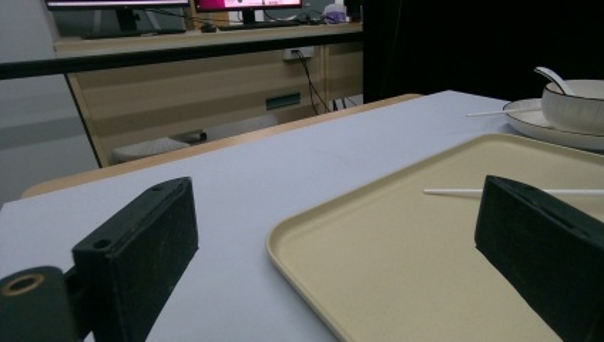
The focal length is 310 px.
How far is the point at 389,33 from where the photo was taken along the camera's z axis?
1.345m

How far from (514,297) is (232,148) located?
0.366 m

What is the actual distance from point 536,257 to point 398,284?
0.488 ft

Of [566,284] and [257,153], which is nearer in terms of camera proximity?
[566,284]

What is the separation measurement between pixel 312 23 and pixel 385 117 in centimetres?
111.4

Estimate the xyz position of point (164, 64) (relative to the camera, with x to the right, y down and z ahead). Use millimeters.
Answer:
(-557, -430, 1244)

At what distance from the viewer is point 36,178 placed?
1.092 m

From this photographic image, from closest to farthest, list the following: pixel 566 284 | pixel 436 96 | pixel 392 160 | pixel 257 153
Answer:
1. pixel 566 284
2. pixel 392 160
3. pixel 257 153
4. pixel 436 96

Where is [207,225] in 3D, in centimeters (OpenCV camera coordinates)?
(-8.8, 5.0, 28.5)

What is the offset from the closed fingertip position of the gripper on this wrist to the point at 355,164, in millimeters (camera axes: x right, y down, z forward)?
(57, -16, 273)

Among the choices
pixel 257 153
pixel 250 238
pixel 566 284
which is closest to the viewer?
pixel 566 284

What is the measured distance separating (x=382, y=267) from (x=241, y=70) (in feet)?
4.393

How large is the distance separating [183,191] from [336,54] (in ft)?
5.455

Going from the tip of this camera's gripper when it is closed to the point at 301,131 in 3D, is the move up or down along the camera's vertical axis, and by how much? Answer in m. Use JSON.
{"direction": "up", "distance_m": 0.071}

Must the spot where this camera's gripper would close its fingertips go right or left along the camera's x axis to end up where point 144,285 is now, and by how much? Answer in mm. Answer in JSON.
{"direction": "left", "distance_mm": 44}

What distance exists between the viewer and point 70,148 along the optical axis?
1124 mm

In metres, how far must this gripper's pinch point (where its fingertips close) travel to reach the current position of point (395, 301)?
0.126

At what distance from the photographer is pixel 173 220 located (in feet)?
0.264

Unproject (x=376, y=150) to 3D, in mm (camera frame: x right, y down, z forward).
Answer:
(102, -29, 423)

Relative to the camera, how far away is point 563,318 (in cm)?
6.8

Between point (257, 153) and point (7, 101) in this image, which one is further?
point (7, 101)

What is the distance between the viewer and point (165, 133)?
1.343 meters

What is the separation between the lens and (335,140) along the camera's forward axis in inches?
18.22

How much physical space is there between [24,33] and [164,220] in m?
1.398

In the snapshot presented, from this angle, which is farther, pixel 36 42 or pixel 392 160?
pixel 36 42

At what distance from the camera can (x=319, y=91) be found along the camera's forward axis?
1.657 meters

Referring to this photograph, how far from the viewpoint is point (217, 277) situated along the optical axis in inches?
8.96
